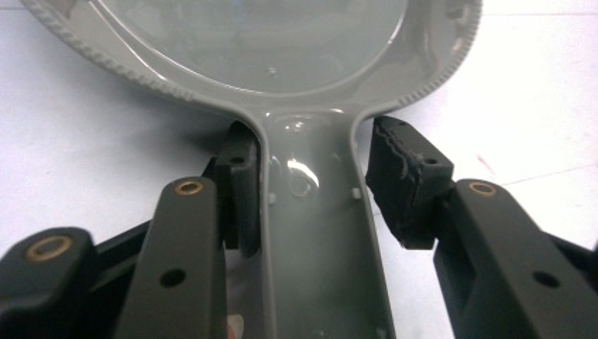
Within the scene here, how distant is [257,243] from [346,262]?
2.4 cm

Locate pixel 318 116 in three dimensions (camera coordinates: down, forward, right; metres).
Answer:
(-0.017, 0.099, 0.006)

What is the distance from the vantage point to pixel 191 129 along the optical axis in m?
0.11

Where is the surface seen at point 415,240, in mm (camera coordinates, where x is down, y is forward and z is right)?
(18, 78, 30)

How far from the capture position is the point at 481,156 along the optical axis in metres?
0.14

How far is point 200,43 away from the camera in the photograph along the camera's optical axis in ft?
0.36

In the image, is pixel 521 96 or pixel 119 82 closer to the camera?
pixel 119 82

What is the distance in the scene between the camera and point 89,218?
0.301 feet

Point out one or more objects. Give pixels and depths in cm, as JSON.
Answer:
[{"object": "dustpan handle", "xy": [318, 233], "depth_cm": 8.2}]

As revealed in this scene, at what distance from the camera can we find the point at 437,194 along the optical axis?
0.07 m

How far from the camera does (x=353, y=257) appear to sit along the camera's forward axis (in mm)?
79

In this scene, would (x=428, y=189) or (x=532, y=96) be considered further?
(x=532, y=96)

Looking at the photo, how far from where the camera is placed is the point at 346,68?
118 mm

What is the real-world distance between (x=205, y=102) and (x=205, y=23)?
45 mm

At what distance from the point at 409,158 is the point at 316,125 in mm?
33

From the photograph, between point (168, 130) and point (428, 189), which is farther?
point (168, 130)

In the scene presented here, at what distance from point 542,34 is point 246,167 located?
19.5 cm

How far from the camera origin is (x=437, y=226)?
7.3cm
